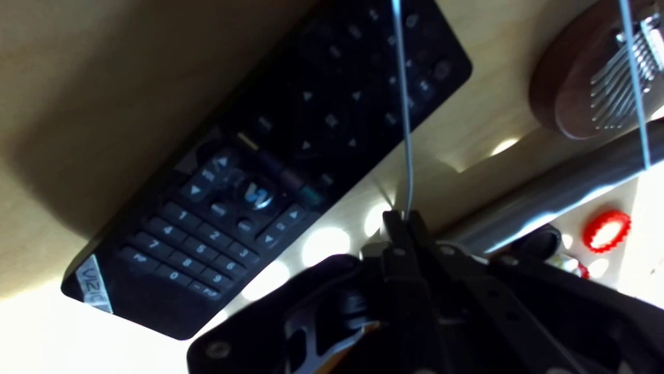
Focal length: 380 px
Prompt: Guess how far the wooden thumb piano at pixel [576, 77] is from the lens.
a) 31.4 centimeters
b) 8.4 centimeters
c) 16.2 centimeters
Response: c)

Prompt: depth from camera for the black remote at pixel [233, 197]
a) 8.8 centimeters
b) 13.6 centimeters
Response: b)

Prompt: What's the length of the vector from the spot at pixel [431, 72] to the black remote at pixel [233, 197]?
a) 8.1 centimeters
b) 4.4 centimeters
c) 15.1 centimeters
d) 28.0 centimeters
Response: a)

Prompt: Which lies at a shorter distance from the camera: the spot at pixel [485, 19] or the spot at pixel [219, 170]?
a) the spot at pixel [219, 170]
b) the spot at pixel [485, 19]
Response: a)

Prompt: Estimate the camera's range to the spot at pixel [431, 72].
a) 13.0 centimeters
b) 20.3 centimeters
c) 8.3 centimeters
Response: a)

Prompt: i need the depth for the spot at pixel [238, 276]
a) 9.4 centimeters
b) 15.4 centimeters
Response: b)

Prompt: For the spot at pixel [86, 191] and the spot at pixel [292, 320], whose distance to the camera is larger?
a) the spot at pixel [292, 320]
b) the spot at pixel [86, 191]
Response: b)

